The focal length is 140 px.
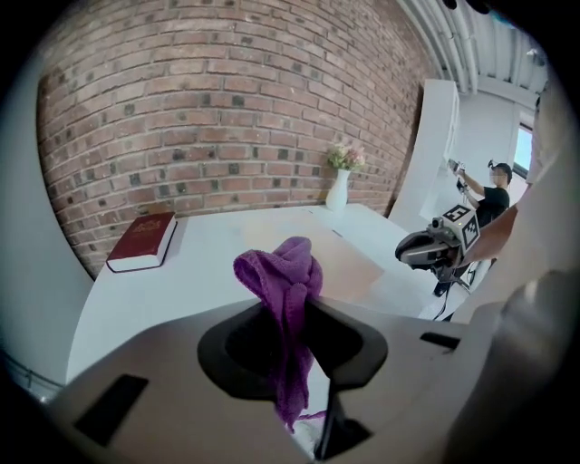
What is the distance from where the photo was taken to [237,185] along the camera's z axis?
509 millimetres

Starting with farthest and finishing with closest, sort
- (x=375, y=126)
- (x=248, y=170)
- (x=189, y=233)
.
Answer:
(x=375, y=126), (x=248, y=170), (x=189, y=233)

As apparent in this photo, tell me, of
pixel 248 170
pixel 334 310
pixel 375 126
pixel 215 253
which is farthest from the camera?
pixel 375 126

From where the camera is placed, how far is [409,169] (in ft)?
3.056

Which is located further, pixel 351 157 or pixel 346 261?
pixel 351 157

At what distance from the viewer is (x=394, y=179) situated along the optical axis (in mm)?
1031

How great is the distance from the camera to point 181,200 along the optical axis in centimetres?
43.4

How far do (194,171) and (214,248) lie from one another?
29.3 centimetres

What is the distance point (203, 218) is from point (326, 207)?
1.912ft

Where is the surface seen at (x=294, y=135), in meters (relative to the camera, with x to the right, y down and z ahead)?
(0.018, -0.389, 0.495)

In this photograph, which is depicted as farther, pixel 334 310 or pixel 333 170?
pixel 333 170

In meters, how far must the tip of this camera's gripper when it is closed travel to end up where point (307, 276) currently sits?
0.016

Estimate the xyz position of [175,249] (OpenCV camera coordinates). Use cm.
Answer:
(-32.3, 5.4, 32.3)

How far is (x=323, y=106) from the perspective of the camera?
46.7cm

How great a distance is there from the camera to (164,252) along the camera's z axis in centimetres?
29.7

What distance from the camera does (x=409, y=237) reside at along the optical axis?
26.0cm

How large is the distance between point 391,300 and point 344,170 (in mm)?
556

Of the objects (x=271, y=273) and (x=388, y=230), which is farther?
(x=388, y=230)

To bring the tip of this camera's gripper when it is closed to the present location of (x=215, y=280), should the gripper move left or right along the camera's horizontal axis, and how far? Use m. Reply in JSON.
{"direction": "left", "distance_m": 0.173}

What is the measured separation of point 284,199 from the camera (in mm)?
642

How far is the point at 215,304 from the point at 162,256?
21.0cm

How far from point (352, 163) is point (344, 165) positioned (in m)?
0.034

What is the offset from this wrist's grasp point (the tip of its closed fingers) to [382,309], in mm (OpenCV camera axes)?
(202, 125, 141)

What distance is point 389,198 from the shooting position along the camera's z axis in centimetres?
114.3

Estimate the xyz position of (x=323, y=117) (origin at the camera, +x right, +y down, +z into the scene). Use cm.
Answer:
(14.7, -50.1, 49.7)

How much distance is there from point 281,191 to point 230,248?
359 mm

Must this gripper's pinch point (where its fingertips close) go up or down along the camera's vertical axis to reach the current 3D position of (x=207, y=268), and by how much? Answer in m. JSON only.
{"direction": "down", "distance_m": 0.038}
